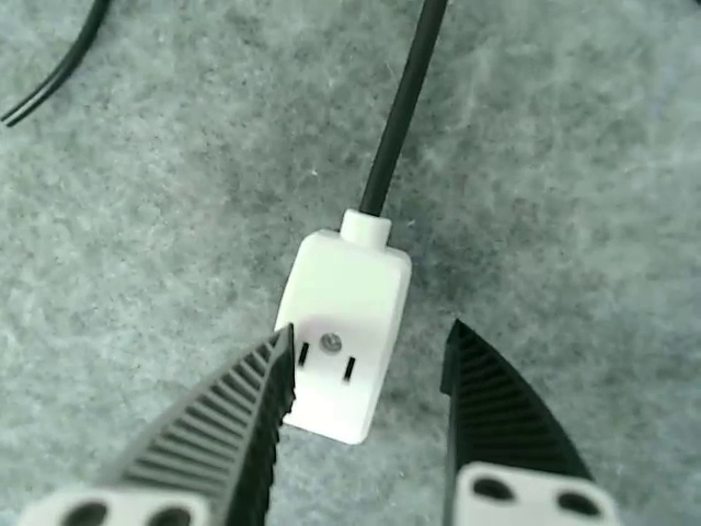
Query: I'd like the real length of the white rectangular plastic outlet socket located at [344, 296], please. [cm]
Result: 5.1 cm.
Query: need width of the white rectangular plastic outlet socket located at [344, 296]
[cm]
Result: 2.7 cm.
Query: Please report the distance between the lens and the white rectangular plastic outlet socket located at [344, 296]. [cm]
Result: 11.1 cm.
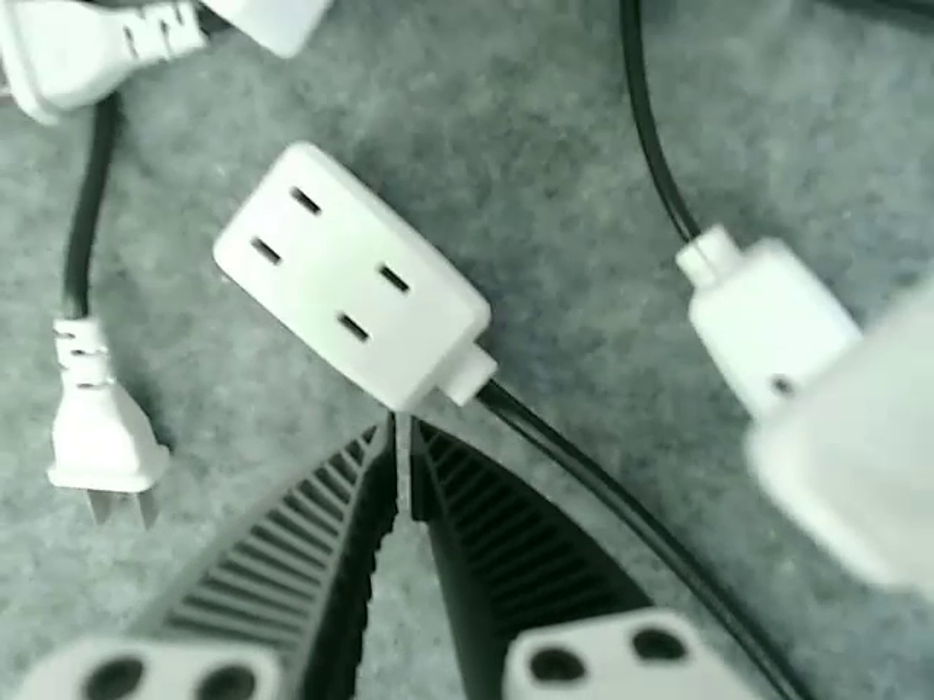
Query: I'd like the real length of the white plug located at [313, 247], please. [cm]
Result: 5.1 cm.
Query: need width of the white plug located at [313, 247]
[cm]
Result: 2.7 cm.
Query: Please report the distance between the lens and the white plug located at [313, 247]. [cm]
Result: 11.3 cm.
